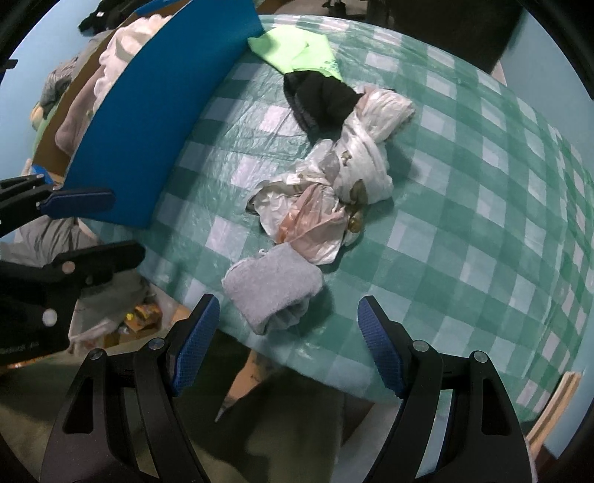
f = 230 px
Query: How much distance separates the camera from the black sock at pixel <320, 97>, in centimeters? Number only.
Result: 15
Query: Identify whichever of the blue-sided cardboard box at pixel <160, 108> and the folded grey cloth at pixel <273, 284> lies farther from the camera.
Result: blue-sided cardboard box
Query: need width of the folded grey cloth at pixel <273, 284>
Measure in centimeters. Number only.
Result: 5
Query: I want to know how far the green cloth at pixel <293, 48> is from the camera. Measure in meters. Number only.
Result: 0.19
